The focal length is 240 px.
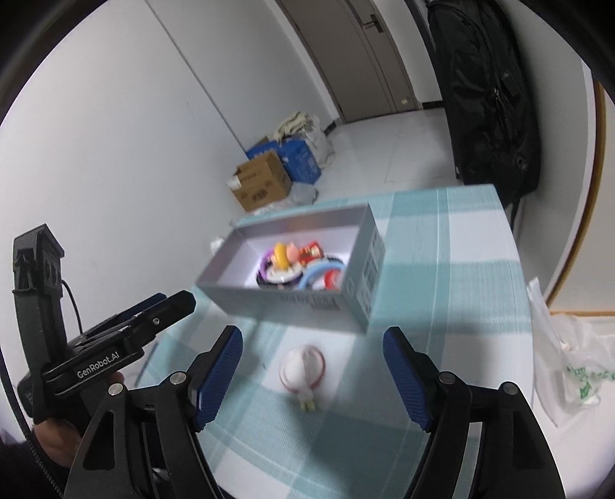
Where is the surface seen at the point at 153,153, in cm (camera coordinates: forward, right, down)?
(80.8, -72.8, -51.9)

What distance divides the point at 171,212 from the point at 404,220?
103.3cm

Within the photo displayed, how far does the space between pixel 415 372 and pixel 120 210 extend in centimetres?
109.0

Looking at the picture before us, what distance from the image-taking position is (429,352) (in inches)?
5.91

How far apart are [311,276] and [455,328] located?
0.145m

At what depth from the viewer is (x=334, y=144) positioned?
181.9cm

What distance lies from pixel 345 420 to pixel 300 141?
1435 mm

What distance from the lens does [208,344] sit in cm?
25.7

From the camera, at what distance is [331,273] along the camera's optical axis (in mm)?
229

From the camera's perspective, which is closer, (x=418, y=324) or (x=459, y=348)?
(x=459, y=348)

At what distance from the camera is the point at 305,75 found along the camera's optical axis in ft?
5.730

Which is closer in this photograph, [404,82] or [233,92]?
[233,92]

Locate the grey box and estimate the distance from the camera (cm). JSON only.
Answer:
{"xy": [292, 299], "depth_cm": 17.8}

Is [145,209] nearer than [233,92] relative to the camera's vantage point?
Yes

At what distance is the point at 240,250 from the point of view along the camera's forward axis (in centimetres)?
30.0

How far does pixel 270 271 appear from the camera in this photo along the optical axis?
0.262 metres

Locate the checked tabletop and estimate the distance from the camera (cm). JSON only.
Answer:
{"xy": [454, 292], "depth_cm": 17.2}

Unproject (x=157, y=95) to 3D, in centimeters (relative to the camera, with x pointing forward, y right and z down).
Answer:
(73.7, -76.5, -84.5)

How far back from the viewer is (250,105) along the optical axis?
1.258m
